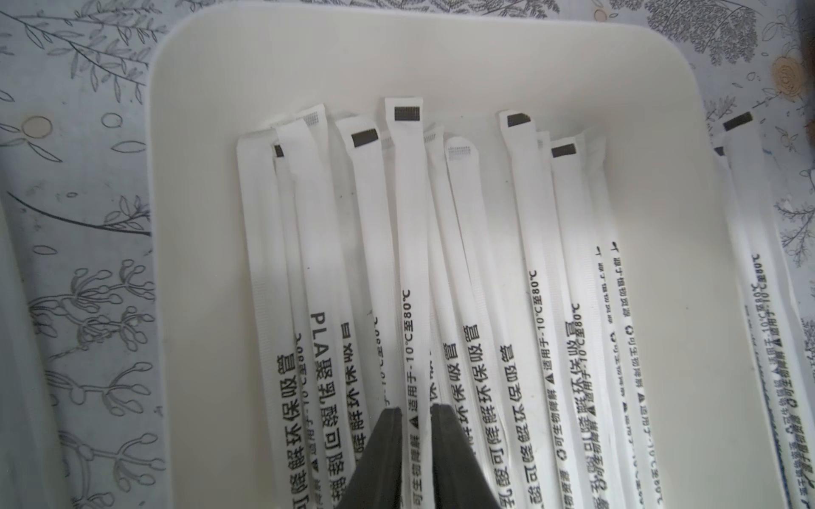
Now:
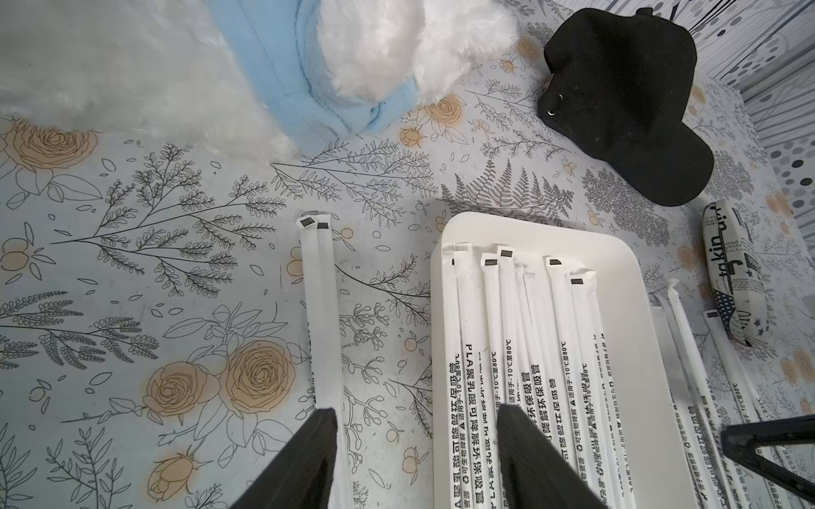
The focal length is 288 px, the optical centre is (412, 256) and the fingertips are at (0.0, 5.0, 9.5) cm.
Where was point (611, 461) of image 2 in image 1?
[623, 462]
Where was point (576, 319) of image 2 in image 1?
[561, 224]
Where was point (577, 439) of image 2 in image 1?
[557, 440]
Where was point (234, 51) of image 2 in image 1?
out of view
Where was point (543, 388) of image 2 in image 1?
[487, 366]
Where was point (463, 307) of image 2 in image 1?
[306, 242]
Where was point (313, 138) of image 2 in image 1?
out of view
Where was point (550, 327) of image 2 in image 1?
[505, 248]
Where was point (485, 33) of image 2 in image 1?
out of view
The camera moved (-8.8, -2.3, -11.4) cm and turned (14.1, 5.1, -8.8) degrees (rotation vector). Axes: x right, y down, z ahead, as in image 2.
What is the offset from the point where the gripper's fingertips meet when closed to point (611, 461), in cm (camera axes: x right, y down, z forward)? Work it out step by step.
In image 1: (623, 462)
Lens distortion: small
Without the rotation = (623, 462) rotated by (-14.1, -5.1, 8.8) degrees = (589, 613)
Parallax in y = 613 - 461 = 152 px
Pixels from centre = 613 - 256 = 357 px
Depth = (focal length × move down - pixels from centre × move ahead) / parallax = (288 × (-2.3) - 357 × (-11.4)) / 152 = (-662.4 - (-4069.8)) / 152 = 3407.4 / 152 = 22.4 cm
Right of the camera ≈ 15.5 cm
Down from the camera ≈ 15.0 cm
From the fingertips = (right, down, depth) - fingertips = (15.5, 15.0, 22.4) - (0.0, 5.0, 9.5) = (15.5, 10.0, 12.9) cm
Between the fingers? no
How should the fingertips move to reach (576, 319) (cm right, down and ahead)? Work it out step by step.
In image 1: (561, 224)
Lens distortion: small
Without the rotation = (561, 224) rotated by (-14.1, -5.1, 8.8) degrees = (529, 316)
Parallax in x = 529 - 576 = -47 px
Pixels from centre = 529 - 412 = 117 px
Depth = (focal length × move right - pixels from centre × move ahead) / parallax = (288 × (-8.8) - 117 × (-11.4)) / (-47) = (-2534.4 - (-1333.8)) / (-47) = -1200.6 / (-47) = 25.5 cm
Right of the camera ≈ 14.6 cm
Down from the camera ≈ 5.3 cm
From the fingertips = (right, down, depth) - fingertips = (14.6, 5.3, 25.5) - (0.0, 5.0, 9.5) = (14.6, 0.3, 16.0) cm
Between the fingers? no
